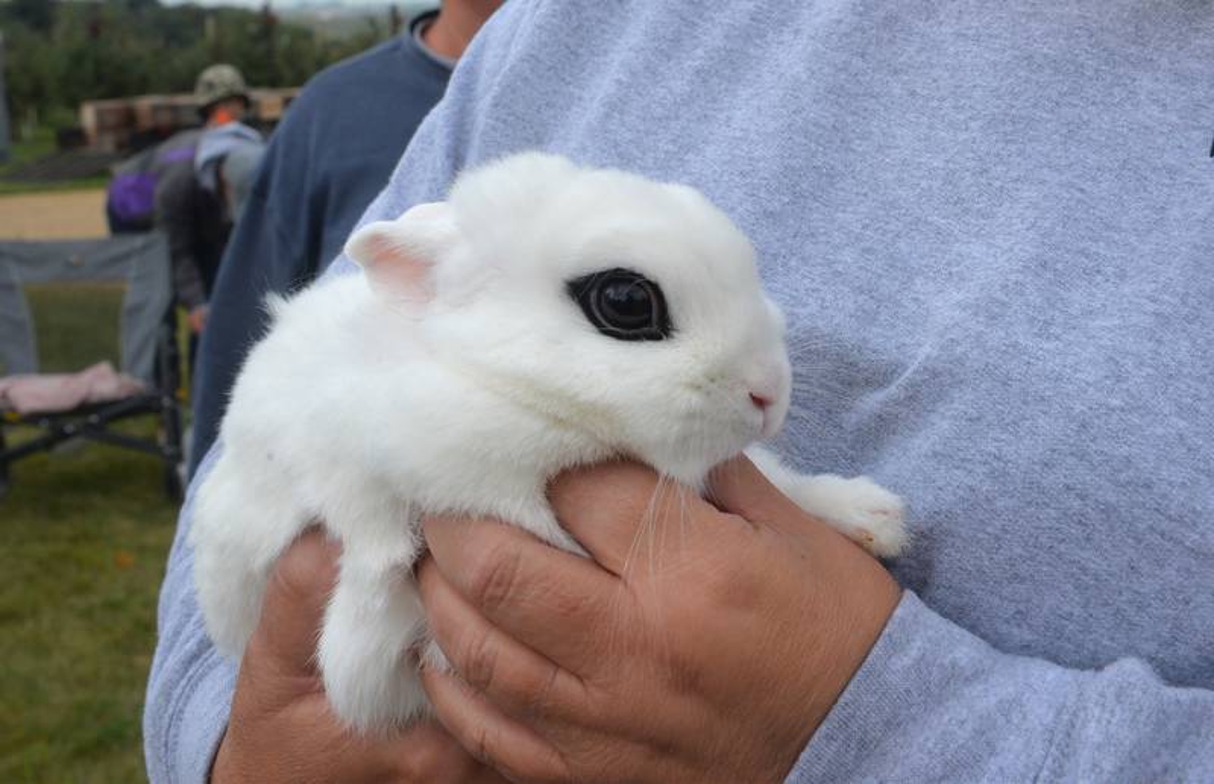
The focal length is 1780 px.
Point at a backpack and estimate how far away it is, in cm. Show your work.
Pixel: (144, 182)
Endpoints: (110, 231), (193, 129)
Size in pixels = sqrt((193 - 110)**2 + (231 - 129)**2) = 132 px
Real size ~ 35.7 cm
Depth = focal length * real size / size in pixels = 1780 * 35.7 / 132 = 481.4 cm
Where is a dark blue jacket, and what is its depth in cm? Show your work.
Pixel: (308, 200)
Endpoints: (190, 470), (415, 21)
Size in pixels = sqrt((415 - 190)**2 + (470 - 21)**2) = 502 px
Real size ~ 54.1 cm
Depth = focal length * real size / size in pixels = 1780 * 54.1 / 502 = 191.8 cm
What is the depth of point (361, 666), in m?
1.11
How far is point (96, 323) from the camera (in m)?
4.22
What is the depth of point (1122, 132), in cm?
112.1
